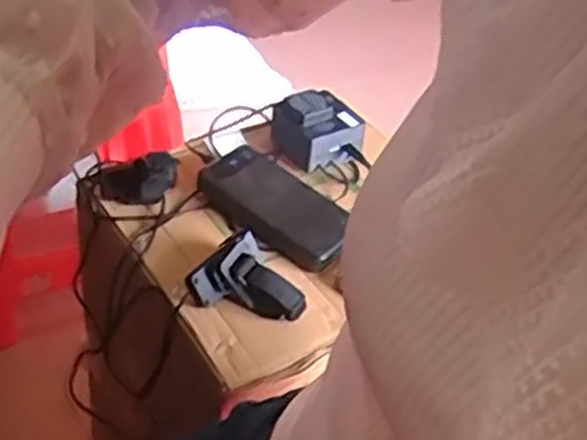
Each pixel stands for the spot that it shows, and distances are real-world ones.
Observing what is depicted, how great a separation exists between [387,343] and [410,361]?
14 millimetres

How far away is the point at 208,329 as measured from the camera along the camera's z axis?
652 mm

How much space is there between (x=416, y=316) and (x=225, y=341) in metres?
0.417

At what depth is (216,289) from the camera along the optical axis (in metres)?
0.665

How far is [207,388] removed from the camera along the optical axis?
2.298 feet

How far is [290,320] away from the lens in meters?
0.661

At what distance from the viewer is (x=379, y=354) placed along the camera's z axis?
0.264m

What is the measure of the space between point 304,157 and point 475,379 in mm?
599

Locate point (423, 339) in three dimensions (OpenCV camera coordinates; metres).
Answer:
(0.040, 0.037, 0.243)

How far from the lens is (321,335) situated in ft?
2.182

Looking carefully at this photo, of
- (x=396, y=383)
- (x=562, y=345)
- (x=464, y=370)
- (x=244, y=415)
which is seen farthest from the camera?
(x=244, y=415)

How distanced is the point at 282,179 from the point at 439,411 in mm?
539

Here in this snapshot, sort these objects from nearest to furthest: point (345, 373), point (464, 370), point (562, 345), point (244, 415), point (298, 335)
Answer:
point (562, 345) < point (464, 370) < point (345, 373) < point (244, 415) < point (298, 335)

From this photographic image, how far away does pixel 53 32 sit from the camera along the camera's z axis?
0.860 ft

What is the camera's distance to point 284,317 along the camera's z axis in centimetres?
66.0

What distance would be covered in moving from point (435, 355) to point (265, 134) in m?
0.653

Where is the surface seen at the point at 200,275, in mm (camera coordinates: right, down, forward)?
(-78, 46, 661)

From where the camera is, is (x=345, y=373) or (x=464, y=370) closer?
(x=464, y=370)

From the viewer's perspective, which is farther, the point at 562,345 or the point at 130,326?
the point at 130,326

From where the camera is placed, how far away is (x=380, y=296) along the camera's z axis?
10.33 inches

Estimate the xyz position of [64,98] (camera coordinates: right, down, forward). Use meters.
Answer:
(-0.078, -0.041, 0.268)

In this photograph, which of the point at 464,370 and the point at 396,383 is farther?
the point at 396,383

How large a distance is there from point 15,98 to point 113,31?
0.173 ft
